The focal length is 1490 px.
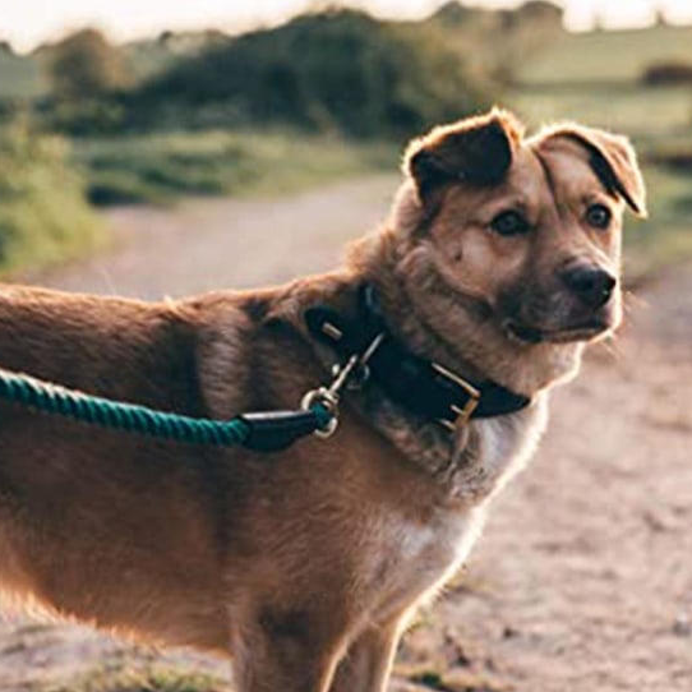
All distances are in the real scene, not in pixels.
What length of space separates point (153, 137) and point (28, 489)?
126 feet

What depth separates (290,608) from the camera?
3.83m

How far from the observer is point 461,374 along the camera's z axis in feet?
13.6

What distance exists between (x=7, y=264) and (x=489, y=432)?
1369 centimetres

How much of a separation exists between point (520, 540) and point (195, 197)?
23182 millimetres

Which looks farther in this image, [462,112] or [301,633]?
[462,112]

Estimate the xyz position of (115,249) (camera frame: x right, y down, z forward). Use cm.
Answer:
(-309, -129, 1997)

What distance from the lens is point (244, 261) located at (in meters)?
18.4

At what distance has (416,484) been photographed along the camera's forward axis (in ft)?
12.9

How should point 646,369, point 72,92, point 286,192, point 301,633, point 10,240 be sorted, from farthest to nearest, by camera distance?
point 72,92, point 286,192, point 10,240, point 646,369, point 301,633

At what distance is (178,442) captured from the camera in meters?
3.89

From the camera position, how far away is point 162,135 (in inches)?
1658

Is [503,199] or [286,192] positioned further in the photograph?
[286,192]

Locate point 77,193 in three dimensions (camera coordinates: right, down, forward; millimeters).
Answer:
(-4064, -2307, 22548)

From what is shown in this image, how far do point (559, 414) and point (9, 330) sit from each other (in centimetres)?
696

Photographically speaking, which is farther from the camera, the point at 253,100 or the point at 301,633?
the point at 253,100

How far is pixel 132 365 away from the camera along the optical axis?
3.92 m

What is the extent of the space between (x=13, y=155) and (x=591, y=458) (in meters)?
15.2

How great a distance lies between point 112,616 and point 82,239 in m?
16.6

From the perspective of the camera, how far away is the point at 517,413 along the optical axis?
4.21m

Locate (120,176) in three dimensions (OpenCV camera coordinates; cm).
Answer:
(-445, -334, 2944)

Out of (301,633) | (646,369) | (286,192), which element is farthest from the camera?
(286,192)

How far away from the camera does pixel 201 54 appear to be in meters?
48.3
